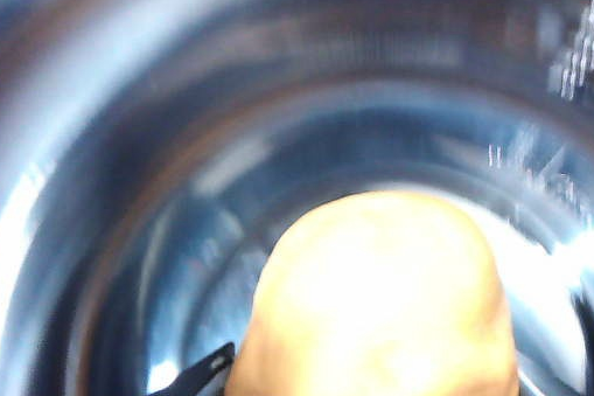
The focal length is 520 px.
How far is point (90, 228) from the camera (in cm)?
15.8
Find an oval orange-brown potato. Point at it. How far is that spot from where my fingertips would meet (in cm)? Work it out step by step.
Where the fingertips would meet: pixel (364, 355), depth ≈ 13.4 cm
Oval orange-brown potato: pixel (372, 379), depth ≈ 8.5 cm
Ahead = object depth - fingertip depth = 8.5 - 13.4 = -4.9 cm
Right of the fingertips ≈ 0.1 cm
Down from the fingertips ≈ -0.6 cm
Straight-line distance = sqrt(ahead^2 + right^2 + down^2) = sqrt((-4.9)^2 + 0.1^2 + (-0.6)^2) = 4.9 cm
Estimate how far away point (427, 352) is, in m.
0.087
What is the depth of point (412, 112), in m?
0.160
